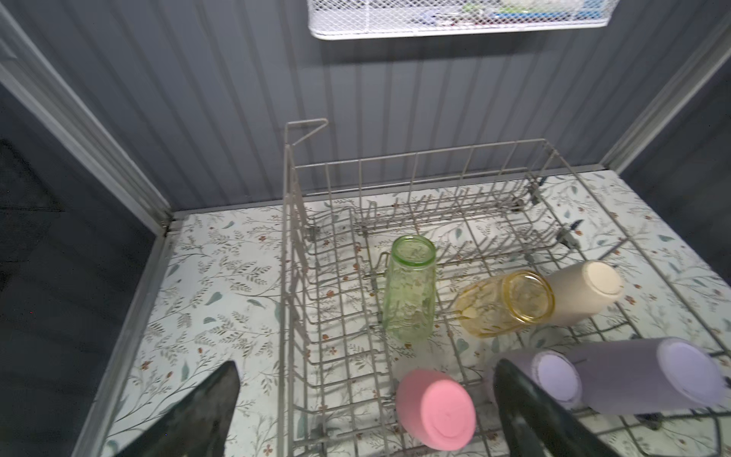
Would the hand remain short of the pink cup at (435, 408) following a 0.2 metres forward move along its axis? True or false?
false
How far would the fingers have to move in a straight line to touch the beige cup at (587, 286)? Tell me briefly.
Something like 0.393 metres.
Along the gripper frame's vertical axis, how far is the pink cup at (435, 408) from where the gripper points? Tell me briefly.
Approximately 0.188 metres down.
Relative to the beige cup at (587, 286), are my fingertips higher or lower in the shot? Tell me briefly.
In the shot, the fingertips appear lower than the beige cup at (587, 286).
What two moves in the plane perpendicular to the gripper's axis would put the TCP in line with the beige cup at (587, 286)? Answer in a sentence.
Move 0.304 metres right and 0.133 metres down.
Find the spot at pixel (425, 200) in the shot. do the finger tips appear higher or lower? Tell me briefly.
The finger tips are lower in the shot.
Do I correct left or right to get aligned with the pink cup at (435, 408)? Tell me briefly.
Going by the photo, right.
